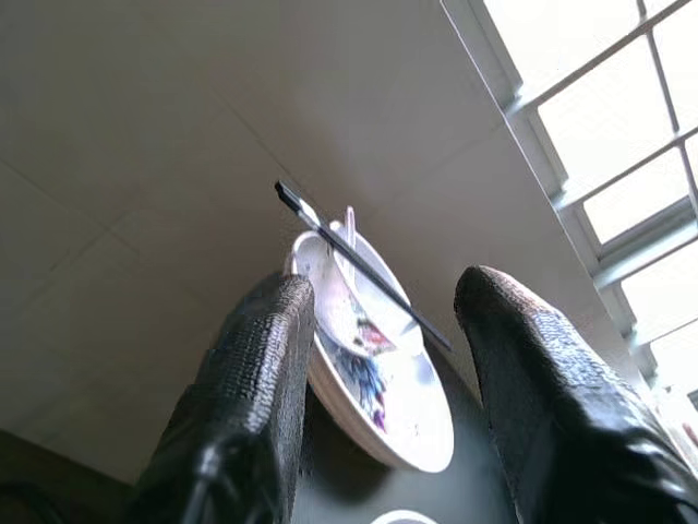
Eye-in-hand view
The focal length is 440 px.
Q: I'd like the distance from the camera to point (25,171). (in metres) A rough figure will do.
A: 0.47 metres
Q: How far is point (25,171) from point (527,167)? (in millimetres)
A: 564 millimetres
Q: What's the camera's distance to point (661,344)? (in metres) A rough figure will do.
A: 0.90 metres
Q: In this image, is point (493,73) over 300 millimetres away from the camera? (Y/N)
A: Y
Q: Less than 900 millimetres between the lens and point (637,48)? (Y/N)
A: Y
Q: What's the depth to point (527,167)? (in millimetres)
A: 518 millimetres
